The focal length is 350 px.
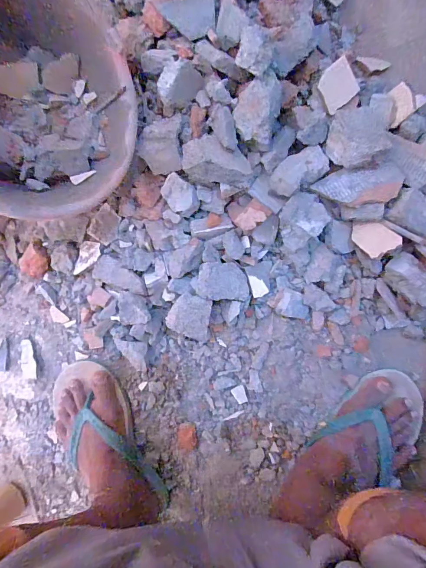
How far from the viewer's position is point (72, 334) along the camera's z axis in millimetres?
535

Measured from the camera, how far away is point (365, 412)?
462 millimetres

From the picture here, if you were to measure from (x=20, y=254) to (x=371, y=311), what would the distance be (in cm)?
52.4

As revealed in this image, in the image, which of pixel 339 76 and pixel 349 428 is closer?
pixel 339 76

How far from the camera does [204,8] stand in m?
0.39

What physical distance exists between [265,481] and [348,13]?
656mm

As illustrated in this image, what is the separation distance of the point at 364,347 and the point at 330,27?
0.42 metres

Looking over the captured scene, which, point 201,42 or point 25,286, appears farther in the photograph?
point 25,286

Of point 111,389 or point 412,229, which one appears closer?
point 412,229

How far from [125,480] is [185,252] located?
330 millimetres

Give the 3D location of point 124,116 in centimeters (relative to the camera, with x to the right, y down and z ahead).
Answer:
(-10.1, -19.0, 39.3)

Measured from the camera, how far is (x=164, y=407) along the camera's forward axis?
1.724ft

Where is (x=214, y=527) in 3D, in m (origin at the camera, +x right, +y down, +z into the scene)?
(0.002, 0.361, 0.511)

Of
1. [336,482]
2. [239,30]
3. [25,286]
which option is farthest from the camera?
[25,286]

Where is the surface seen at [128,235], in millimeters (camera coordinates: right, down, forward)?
(-121, -70, 497)

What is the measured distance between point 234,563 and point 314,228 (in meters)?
0.48

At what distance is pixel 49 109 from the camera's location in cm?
40.4

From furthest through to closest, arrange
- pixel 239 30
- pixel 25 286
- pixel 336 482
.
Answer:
pixel 25 286 → pixel 336 482 → pixel 239 30

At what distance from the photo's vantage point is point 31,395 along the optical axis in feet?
1.78

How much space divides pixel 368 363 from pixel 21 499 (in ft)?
1.88

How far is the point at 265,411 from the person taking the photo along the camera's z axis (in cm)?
51.4

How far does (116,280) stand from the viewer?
1.585 ft

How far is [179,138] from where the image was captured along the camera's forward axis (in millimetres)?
411
